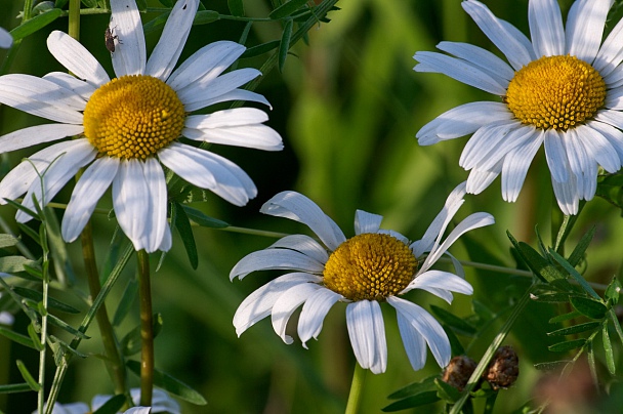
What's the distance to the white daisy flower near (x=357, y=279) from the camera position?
209 mm
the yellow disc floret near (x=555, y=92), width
18 mm
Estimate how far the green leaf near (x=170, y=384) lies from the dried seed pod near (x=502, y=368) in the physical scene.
59 mm
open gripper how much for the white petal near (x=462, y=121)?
5 mm
